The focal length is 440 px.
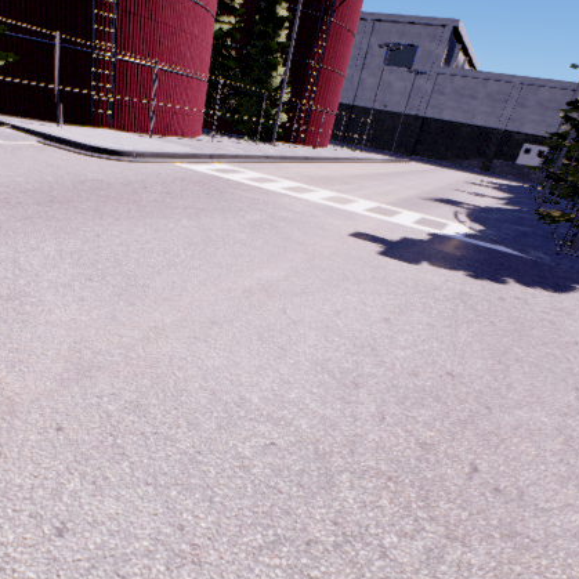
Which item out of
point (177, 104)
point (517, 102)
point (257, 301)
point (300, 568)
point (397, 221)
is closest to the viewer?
point (300, 568)

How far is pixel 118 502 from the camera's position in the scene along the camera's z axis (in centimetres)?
216

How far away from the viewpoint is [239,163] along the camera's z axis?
1894 cm

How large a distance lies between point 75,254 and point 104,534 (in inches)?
165

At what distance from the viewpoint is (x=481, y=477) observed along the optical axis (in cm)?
314

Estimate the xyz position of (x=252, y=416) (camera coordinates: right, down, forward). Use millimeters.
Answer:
(-280, 939, 3148)

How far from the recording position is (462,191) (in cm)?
2740

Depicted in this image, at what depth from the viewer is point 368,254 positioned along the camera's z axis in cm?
856

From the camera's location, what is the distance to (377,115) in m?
67.6

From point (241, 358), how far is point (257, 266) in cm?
280

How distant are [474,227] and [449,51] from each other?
6346 cm

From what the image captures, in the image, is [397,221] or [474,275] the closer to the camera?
[474,275]

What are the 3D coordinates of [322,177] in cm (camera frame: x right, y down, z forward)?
(129, -469, 2003)

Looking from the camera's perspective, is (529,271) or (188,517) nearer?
(188,517)

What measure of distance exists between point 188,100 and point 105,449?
24800 mm

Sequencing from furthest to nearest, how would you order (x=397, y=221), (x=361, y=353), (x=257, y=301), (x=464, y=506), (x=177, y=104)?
(x=177, y=104), (x=397, y=221), (x=257, y=301), (x=361, y=353), (x=464, y=506)

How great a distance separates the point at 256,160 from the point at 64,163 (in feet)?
35.0

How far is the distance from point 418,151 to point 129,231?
2732 inches

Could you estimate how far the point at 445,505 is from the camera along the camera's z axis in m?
2.79

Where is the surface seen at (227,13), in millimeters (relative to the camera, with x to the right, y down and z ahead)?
(-4881, -20260, 35010)

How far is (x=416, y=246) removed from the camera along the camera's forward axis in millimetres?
10166

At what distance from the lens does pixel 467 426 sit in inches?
147

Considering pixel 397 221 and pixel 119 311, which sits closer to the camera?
pixel 119 311
